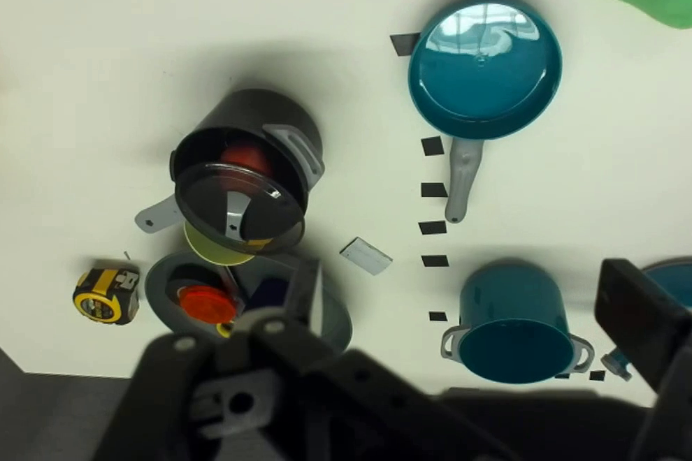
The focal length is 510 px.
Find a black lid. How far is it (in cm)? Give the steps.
Location: (238, 207)
Edge pixels: (176, 182), (301, 235)
Size in the image = √((301 - 176)² + (235 - 182)²) = 136 px
Real size ≈ 11.2 cm
Depth = focal length × real size / size in the image = 510 × 11.2 / 136 = 42.0 cm
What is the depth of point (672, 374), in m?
0.092
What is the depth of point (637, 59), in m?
0.393
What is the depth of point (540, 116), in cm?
43.7
